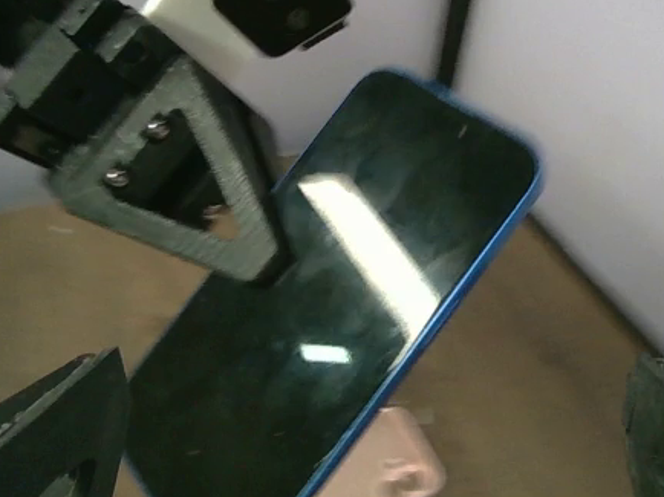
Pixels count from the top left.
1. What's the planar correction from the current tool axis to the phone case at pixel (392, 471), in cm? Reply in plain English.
Pointing the fingers straight at the phone case at pixel (392, 471) calls for a shift of 0.6 centimeters to the right and 32.9 centimeters down.
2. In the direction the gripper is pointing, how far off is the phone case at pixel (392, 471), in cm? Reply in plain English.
The phone case at pixel (392, 471) lies ahead of the gripper tips, along the gripper axis, by 25.0 centimeters.
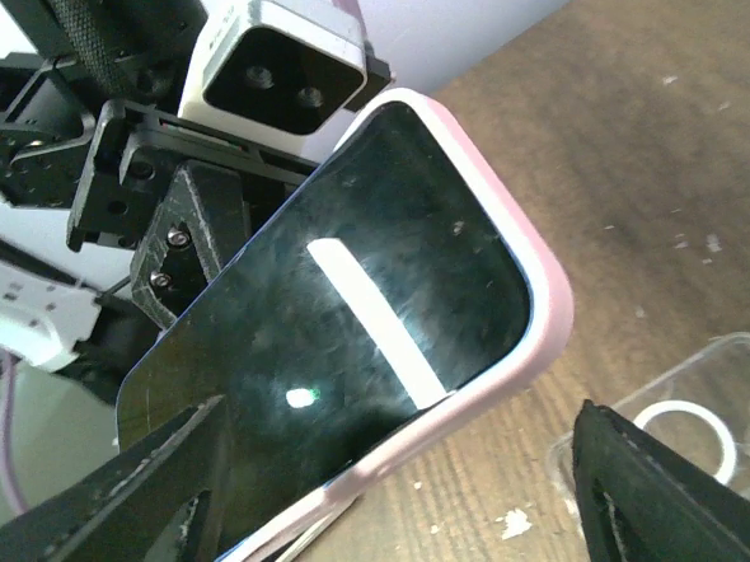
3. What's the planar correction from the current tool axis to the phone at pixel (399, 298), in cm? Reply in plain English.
Pointing the fingers straight at the phone calls for a shift of 0.3 centimeters to the left and 1.9 centimeters up.
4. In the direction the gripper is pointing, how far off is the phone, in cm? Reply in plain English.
The phone lies ahead of the gripper tips, along the gripper axis, by 1.9 centimeters.
